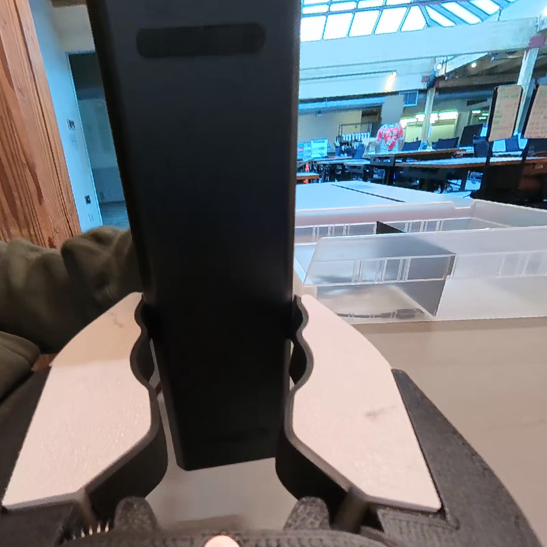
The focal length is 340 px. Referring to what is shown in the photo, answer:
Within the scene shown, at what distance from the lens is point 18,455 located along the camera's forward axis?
5.7cm

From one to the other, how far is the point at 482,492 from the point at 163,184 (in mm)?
98

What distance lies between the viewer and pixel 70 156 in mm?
4646

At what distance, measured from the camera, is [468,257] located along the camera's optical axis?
15.07 inches

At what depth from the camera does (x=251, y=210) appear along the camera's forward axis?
0.103 m

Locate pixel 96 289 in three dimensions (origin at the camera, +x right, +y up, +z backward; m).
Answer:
(-0.167, -0.016, -0.297)

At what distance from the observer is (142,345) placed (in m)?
0.093

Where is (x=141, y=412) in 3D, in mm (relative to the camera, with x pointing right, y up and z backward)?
(-30, -32, -70)

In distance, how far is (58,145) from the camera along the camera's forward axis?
86.1 cm

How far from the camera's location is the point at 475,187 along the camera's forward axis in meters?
4.722

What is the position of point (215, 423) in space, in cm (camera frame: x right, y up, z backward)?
(-2.4, -5.9, -12.4)

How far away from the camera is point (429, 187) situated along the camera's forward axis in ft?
13.861

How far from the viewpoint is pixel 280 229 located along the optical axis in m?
0.108

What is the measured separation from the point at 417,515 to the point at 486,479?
0.017 metres
